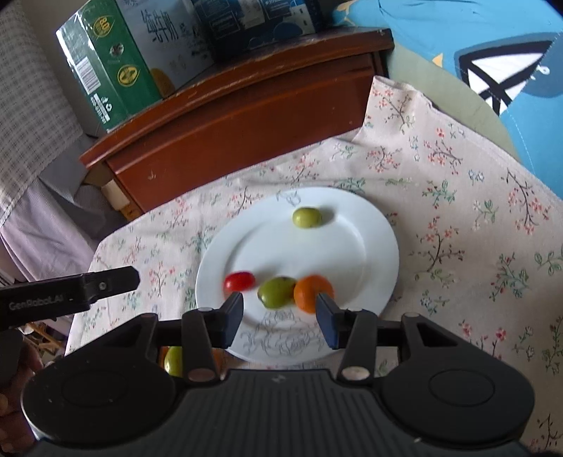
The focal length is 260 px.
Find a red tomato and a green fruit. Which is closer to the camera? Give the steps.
Red tomato: at (239, 281), depth ≈ 24.3 cm
Green fruit: at (276, 292), depth ≈ 21.5 cm
Compare the depths: 21.5 < 24.3
Answer: green fruit
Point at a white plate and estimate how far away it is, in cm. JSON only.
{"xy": [354, 249], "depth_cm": 24.2}
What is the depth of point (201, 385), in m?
0.054
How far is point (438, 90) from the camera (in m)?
0.208
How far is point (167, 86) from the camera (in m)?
0.289
